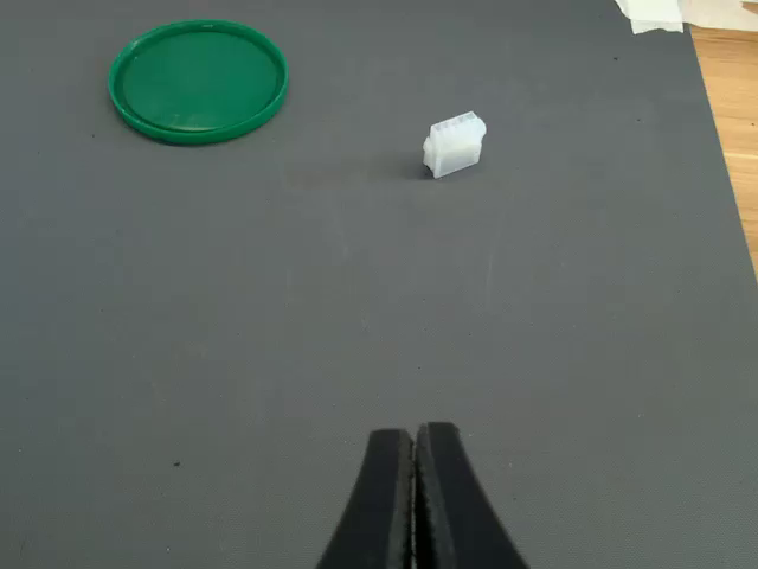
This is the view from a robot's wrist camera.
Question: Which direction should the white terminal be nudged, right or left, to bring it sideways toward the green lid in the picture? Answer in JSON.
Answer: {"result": "left"}

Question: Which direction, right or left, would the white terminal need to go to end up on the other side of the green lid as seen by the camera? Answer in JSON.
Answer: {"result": "left"}

